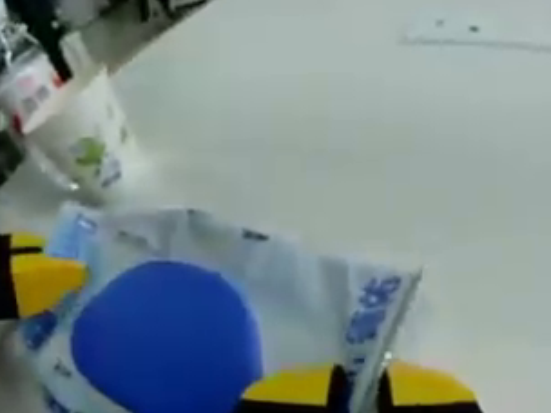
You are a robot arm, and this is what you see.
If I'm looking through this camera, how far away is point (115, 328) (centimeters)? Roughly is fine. About 17 centimeters.
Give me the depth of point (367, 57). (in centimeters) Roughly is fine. Depth: 28 centimeters.
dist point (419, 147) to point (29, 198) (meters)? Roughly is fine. I'd say 0.38 meters.
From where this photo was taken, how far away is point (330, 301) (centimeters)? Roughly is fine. Its depth is about 14 centimeters.
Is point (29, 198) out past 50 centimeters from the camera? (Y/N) N
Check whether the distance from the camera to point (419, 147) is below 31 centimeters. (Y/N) Y
